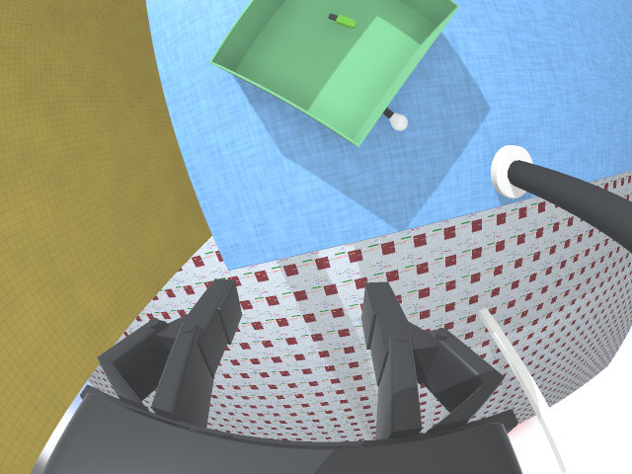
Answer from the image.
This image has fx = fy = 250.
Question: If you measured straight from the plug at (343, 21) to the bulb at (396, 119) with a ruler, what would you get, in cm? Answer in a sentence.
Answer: My estimate is 16.1 cm.

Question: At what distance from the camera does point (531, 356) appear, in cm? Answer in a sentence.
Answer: The camera is 161.1 cm from point (531, 356).

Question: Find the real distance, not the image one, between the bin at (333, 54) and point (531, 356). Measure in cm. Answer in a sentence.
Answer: I'd say 280.9 cm.

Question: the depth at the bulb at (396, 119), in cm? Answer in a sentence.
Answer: It's 30.3 cm away.

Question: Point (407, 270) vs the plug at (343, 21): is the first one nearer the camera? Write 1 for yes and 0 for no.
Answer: 0

